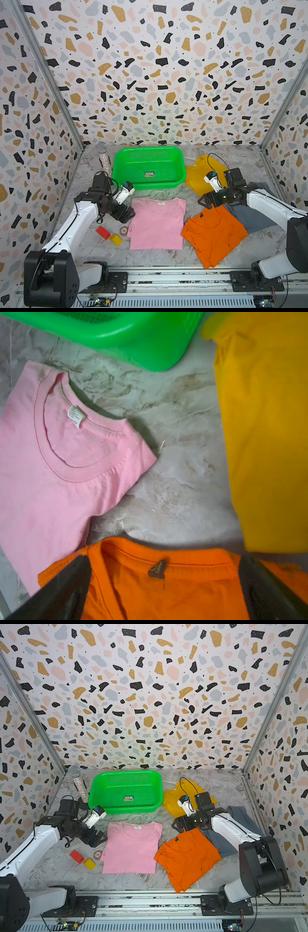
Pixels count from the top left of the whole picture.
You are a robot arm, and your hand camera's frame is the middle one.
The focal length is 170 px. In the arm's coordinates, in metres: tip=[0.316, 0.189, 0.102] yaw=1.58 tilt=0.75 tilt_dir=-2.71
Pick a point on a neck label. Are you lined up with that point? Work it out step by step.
Neck label: at (157, 569)
Where the gripper would land, going straight down: (196, 537)
Offset right in the picture ≈ -0.036 m
Offset up in the picture ≈ -0.028 m
Picture right, in the arm's axes = (cos(yaw), sin(yaw)) = (cos(1.58), sin(1.58)) = (-0.009, 1.000)
Picture up, in the arm's axes = (-sin(yaw), cos(yaw)) = (-1.000, -0.009)
Move = offset right × picture right + offset up × picture up = -0.036 × (-0.009, 1.000) + (-0.028) × (-1.000, -0.009) = (0.028, -0.036) m
New position = tip + move = (0.316, 0.189) + (0.028, -0.036) = (0.344, 0.153) m
Distance to move = √(0.028² + (-0.036)²) = 0.046 m
Lined up (within 0.02 m)? 0.046 ≥ 0.02, so no
